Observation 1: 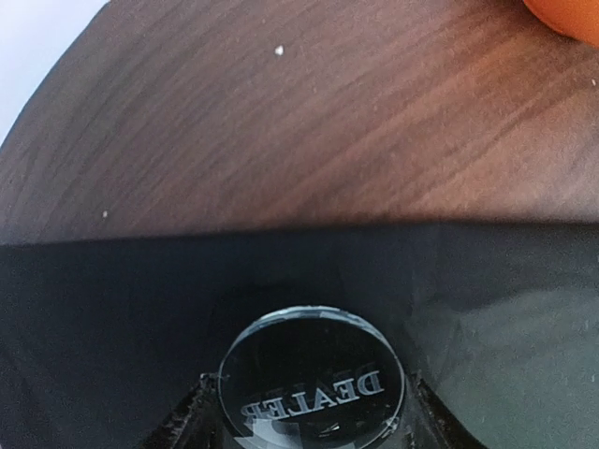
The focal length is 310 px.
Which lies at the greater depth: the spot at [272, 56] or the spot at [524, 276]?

The spot at [272, 56]

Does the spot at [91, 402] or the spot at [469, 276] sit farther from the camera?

The spot at [91, 402]

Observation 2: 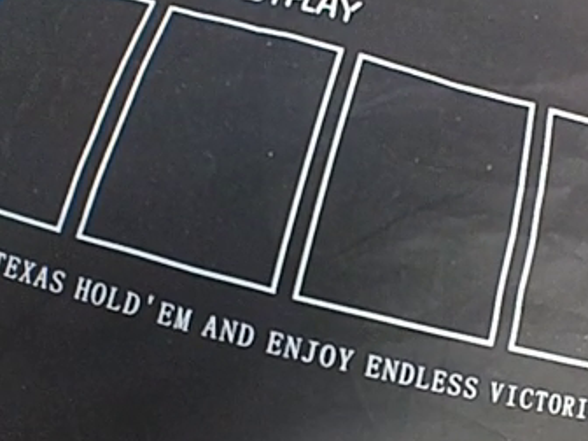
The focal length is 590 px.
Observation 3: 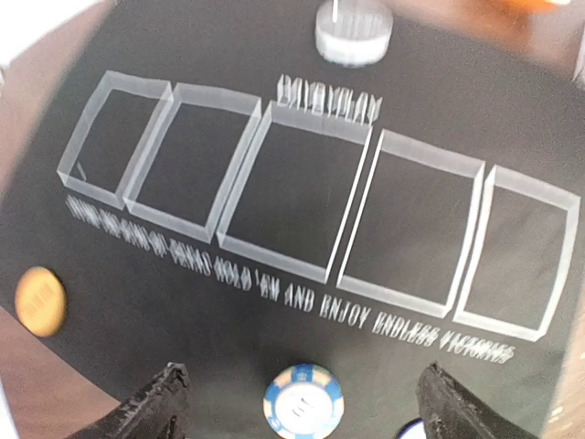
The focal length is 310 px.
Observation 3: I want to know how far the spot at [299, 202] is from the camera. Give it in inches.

~7 inches

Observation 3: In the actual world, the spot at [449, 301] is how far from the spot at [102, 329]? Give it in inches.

~9 inches

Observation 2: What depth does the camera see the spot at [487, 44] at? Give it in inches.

~9 inches

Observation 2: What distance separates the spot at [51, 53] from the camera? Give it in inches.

~8 inches

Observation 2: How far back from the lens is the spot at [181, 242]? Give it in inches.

~8 inches

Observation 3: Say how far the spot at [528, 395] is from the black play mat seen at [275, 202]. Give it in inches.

~8 inches

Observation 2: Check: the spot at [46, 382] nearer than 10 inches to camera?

Yes

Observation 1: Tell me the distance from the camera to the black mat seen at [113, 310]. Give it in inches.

~5 inches

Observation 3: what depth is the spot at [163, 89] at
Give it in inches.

~8 inches

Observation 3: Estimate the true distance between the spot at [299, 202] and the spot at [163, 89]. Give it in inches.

~6 inches

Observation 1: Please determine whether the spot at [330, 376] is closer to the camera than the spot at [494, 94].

Yes

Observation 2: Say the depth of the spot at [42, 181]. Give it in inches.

~8 inches

